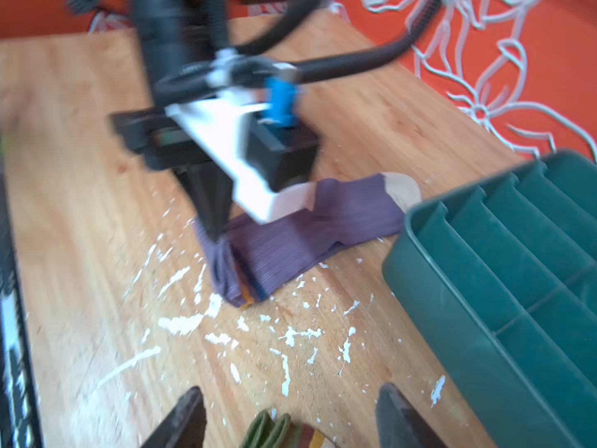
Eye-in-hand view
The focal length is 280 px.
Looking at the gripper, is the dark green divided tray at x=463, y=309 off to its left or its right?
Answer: Looks like right.
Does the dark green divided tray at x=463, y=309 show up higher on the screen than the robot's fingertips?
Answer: Yes.
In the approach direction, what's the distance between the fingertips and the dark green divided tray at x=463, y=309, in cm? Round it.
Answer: Still 11 centimetres.
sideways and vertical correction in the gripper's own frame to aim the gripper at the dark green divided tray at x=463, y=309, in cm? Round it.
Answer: It's 14 centimetres right and 6 centimetres down.
